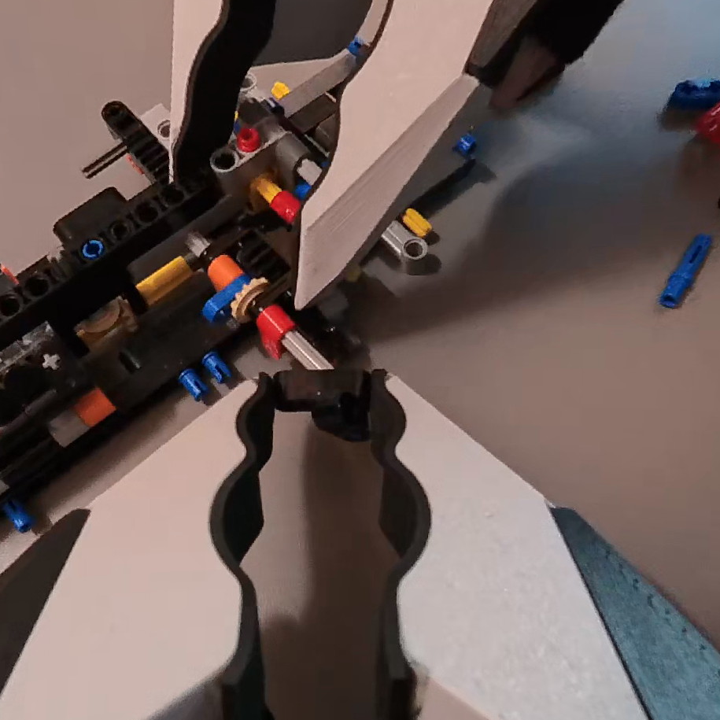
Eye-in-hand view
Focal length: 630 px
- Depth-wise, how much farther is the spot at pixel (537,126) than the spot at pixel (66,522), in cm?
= 13.1
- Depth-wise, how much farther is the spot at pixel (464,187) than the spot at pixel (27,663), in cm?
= 14.2
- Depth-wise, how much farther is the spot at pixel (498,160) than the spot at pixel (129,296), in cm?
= 4.5
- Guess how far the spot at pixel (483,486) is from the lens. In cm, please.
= 9.8
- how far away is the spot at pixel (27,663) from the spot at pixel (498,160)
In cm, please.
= 19.1
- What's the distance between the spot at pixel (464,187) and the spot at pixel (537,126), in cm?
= 3.3
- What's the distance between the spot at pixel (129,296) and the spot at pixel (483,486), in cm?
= 11.1
